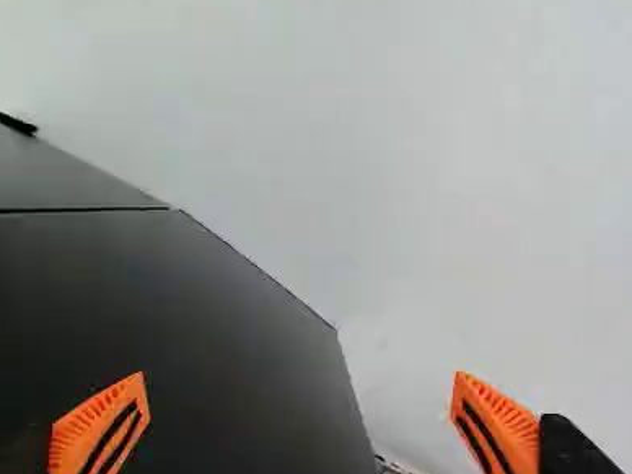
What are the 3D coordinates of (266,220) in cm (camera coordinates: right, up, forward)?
(-11.4, 3.4, 89.7)

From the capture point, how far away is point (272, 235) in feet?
2.948

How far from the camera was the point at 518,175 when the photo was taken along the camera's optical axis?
91.6 centimetres

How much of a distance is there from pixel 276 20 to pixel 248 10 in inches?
2.35

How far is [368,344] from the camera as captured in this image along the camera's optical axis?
0.927 metres

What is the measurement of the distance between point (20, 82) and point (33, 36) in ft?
0.319

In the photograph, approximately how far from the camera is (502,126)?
2.977ft

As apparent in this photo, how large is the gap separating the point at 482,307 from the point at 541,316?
0.148 m

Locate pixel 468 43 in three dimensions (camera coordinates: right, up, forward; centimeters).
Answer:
(31.6, 39.7, 89.2)

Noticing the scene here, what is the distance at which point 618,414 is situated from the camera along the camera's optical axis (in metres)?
0.973

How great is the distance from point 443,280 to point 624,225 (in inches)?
17.01

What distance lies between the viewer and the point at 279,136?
888 millimetres

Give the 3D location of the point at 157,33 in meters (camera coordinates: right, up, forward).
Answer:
(-0.333, 0.419, 0.865)

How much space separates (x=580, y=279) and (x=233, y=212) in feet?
2.723

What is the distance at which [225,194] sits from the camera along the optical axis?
890mm

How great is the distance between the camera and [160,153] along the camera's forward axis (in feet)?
2.887

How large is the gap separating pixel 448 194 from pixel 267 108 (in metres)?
0.441

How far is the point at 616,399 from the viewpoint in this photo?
970mm
